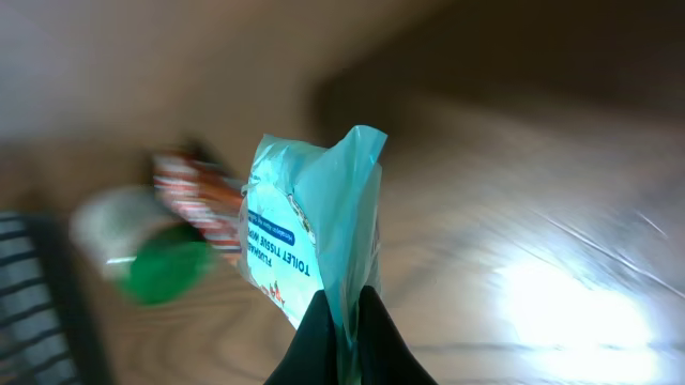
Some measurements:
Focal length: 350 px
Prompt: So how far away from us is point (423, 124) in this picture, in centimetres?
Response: About 18.5 centimetres.

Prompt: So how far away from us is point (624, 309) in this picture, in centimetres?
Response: About 14.9 centimetres.

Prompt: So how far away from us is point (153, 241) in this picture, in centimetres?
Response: About 26.2 centimetres.

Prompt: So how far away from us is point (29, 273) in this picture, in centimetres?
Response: About 44.3 centimetres.

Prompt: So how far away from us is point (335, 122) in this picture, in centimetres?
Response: About 21.7 centimetres.

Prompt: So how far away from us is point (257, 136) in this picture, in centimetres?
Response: About 26.0 centimetres.

